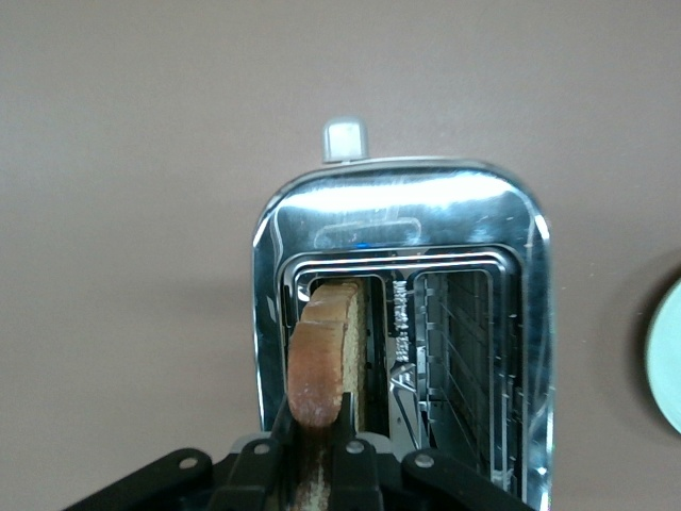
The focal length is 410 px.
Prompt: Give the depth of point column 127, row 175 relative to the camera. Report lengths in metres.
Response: Around 0.383 m.

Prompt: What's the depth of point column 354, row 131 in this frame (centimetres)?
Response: Around 24.3 cm.

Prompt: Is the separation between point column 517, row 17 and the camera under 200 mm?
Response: No.

